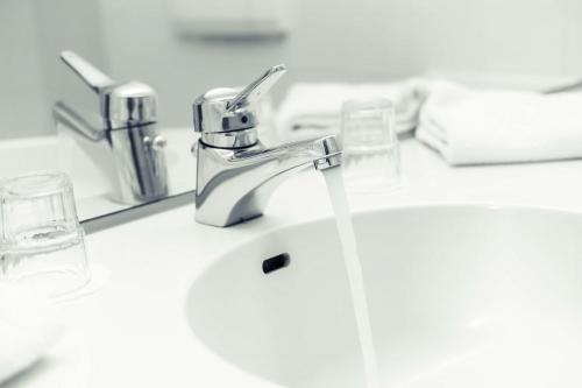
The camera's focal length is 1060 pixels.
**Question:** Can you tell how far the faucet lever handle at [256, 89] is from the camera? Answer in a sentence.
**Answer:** The picture puts the faucet lever handle at [256, 89] at a depth of 34.7 in.

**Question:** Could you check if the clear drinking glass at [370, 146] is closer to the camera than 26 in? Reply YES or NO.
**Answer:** NO

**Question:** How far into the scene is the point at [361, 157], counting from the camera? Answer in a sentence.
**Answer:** In camera coordinates, the point at [361, 157] has a depth of 44.2 in.

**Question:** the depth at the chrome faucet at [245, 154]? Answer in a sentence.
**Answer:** The picture puts the chrome faucet at [245, 154] at a depth of 36.0 in.

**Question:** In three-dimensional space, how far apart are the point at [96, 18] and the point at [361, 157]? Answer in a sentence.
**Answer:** From the point at [96, 18] to the point at [361, 157] it is 12.6 in.

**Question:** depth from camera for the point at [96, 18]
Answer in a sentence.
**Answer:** By my estimate, the point at [96, 18] is 38.5 in from the camera.

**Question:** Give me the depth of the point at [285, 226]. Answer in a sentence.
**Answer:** The depth at the point at [285, 226] is 38.2 in.

